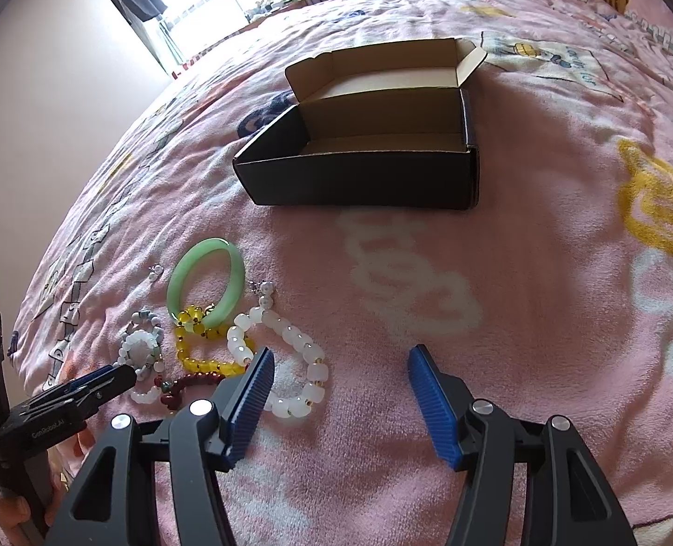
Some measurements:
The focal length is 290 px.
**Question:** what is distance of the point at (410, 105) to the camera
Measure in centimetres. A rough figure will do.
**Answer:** 19 centimetres

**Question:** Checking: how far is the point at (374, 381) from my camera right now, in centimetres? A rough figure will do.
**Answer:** 12 centimetres

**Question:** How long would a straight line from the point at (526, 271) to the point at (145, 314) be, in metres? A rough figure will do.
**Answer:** 0.27 metres

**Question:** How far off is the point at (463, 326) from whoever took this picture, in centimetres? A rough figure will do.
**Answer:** 12 centimetres

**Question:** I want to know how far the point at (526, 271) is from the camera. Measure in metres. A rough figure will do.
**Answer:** 0.12 metres

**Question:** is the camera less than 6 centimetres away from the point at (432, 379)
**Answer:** No

